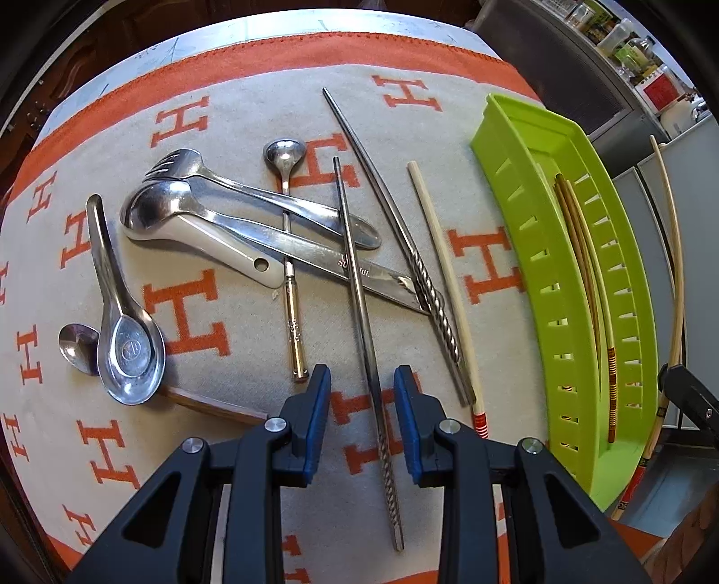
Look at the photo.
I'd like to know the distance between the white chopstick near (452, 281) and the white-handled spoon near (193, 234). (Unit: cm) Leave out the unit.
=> 13.3
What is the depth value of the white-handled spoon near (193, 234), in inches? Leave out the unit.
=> 4.5
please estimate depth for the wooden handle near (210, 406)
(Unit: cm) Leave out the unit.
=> 11.1
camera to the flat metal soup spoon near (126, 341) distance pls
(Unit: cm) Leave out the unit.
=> 10.3
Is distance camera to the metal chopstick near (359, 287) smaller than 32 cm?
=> yes
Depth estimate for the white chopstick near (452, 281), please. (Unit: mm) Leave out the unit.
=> 139
